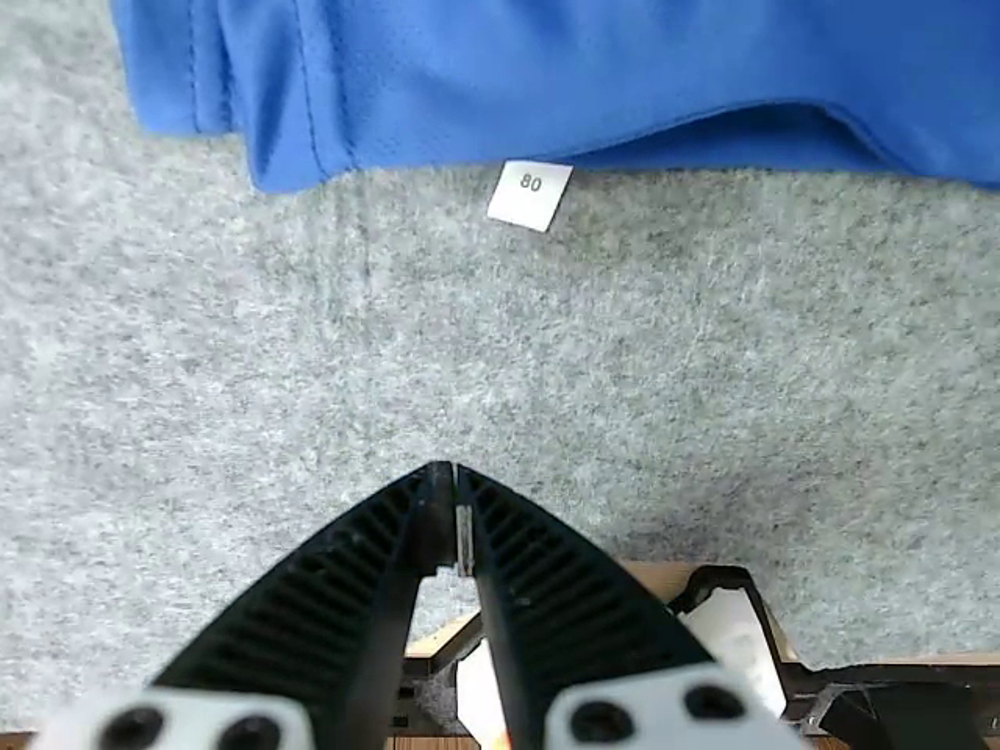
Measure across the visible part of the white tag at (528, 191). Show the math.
Real size ≈ 1.4 cm
Edges: (498, 181), (559, 201)
Size in pixels = √((559 - 498)² + (201 - 181)²) = 64 px
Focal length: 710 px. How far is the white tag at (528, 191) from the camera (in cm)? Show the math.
Depth = focal length × real size / size in pixels = 710 × 1.4 / 64 = 15.5 cm
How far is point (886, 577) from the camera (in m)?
0.228
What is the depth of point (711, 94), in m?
0.126
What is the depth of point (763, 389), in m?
0.186
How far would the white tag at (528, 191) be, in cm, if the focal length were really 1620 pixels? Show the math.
Depth = focal length × real size / size in pixels = 1620 × 1.4 / 64 = 35.4 cm
